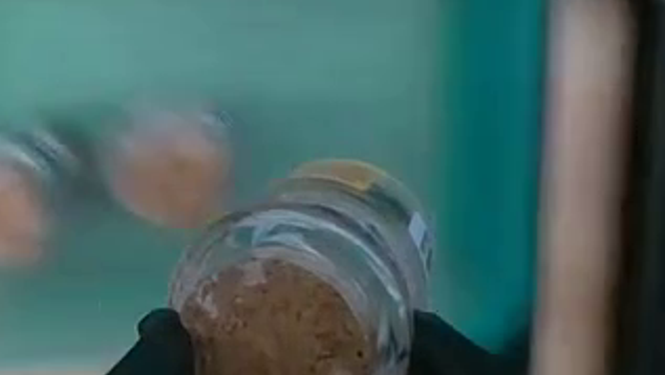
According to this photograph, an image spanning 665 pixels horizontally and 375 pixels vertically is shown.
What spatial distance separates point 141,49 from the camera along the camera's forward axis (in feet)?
0.74

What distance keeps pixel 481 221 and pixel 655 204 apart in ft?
0.19

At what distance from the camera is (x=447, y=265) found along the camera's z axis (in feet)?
0.84

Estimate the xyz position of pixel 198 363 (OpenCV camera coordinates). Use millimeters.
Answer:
(-18, 24, 90)

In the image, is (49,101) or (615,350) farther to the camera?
(615,350)

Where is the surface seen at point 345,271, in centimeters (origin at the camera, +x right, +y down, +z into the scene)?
(0.1, 1.2, 9.4)

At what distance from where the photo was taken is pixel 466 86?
245 millimetres

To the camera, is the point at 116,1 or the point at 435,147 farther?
the point at 435,147

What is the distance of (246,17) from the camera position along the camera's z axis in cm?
23.0

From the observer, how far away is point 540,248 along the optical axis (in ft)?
0.85

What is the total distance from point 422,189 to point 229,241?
16.1 centimetres

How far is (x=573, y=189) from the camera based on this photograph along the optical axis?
0.26 metres

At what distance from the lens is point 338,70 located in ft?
0.78

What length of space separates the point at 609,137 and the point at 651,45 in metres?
0.03

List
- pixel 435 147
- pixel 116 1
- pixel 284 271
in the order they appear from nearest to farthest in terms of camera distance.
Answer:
pixel 284 271 < pixel 116 1 < pixel 435 147

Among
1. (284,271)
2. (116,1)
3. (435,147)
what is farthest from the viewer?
(435,147)

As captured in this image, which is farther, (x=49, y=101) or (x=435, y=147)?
(x=435, y=147)

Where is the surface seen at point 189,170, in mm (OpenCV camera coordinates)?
(-38, -4, 177)

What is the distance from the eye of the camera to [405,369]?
0.315 ft

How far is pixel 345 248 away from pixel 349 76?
14.9 cm

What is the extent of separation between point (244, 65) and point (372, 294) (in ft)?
0.50

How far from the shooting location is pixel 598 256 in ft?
0.86

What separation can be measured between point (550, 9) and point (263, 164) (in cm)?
10.9
